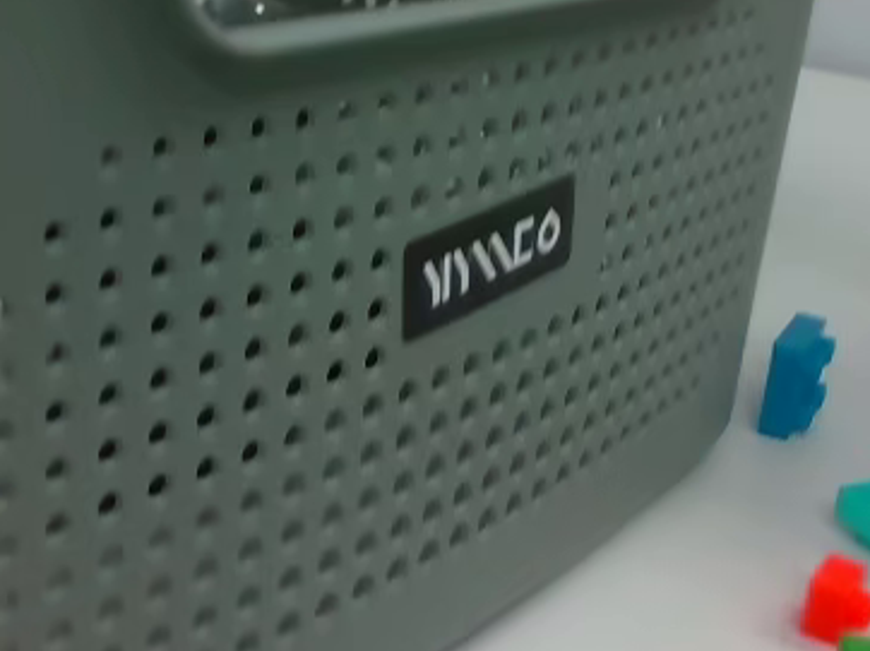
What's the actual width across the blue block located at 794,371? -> approximately 2 centimetres
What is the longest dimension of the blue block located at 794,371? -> approximately 4 centimetres
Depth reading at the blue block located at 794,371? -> approximately 45 centimetres
